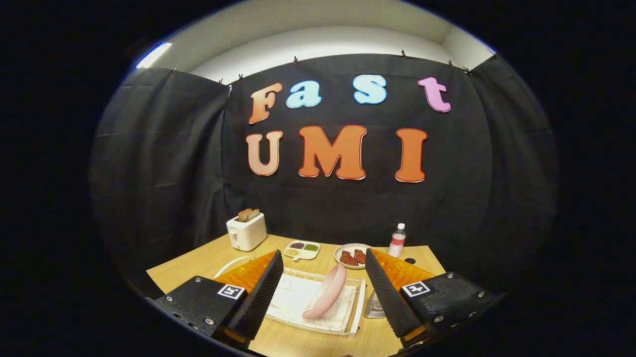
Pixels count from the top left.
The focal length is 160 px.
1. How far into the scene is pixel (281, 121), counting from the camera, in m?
Close to 0.837 m.
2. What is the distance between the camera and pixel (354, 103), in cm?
About 71.5 cm.
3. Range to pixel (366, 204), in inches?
Maybe 30.0 in.
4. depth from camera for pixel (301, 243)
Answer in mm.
729 mm.
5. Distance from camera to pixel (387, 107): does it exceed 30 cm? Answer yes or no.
yes
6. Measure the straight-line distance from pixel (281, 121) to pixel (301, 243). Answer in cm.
~75.4 cm
